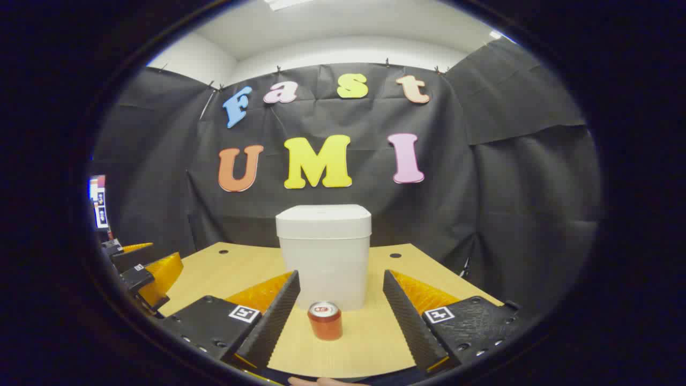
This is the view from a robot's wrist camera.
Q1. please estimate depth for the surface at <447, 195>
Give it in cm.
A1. Around 82 centimeters.

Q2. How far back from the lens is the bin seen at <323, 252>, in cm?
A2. Around 33 centimeters.

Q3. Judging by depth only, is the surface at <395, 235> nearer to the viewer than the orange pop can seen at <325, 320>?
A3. Nope.

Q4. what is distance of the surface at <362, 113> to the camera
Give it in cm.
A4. Around 85 centimeters.

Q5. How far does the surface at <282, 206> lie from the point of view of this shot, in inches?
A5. Around 34 inches.

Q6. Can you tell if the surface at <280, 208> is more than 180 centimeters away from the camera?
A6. Nope.

